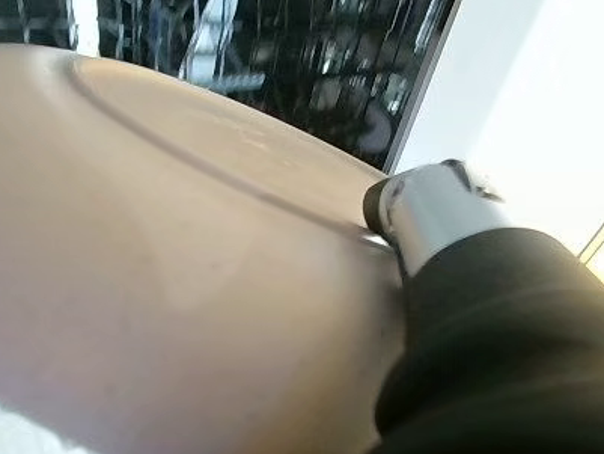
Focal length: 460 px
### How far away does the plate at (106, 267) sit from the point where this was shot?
roughly 7.3 centimetres

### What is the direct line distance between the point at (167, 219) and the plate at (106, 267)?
roughly 1.3 centimetres

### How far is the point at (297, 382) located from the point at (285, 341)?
roughly 0.7 centimetres

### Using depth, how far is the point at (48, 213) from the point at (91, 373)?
roughly 2.7 centimetres

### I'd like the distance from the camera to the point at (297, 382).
roughly 7.3 centimetres

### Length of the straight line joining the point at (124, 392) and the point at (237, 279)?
roughly 2.6 centimetres

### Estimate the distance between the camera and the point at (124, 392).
roughly 7.0 centimetres

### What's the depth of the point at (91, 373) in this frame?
roughly 7.0 centimetres

